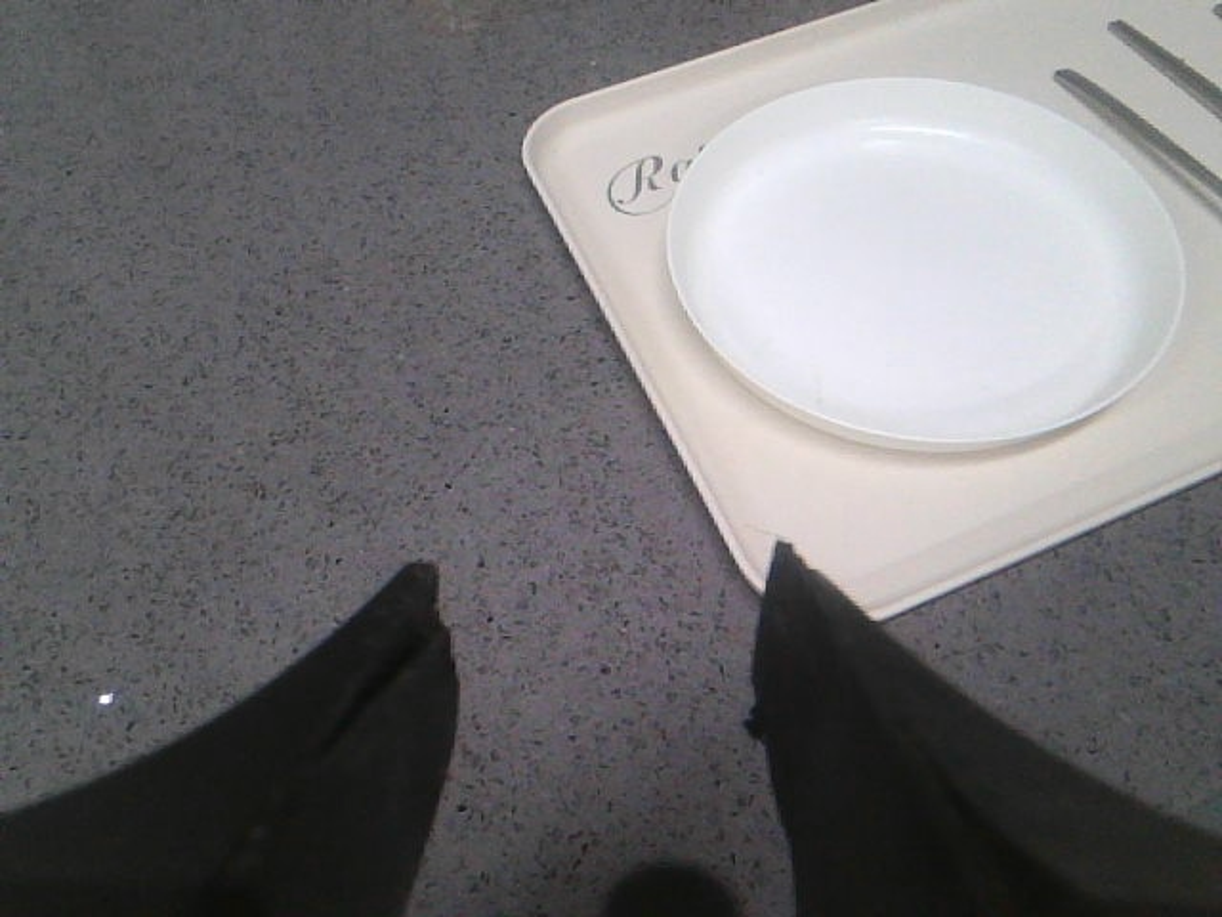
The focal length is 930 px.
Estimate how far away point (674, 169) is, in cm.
40.5
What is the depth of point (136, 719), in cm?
28.5
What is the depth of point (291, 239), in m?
0.40
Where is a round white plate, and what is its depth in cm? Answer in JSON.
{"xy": [923, 262], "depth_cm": 36.2}
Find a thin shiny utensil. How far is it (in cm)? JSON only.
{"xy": [1169, 65], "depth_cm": 41.9}
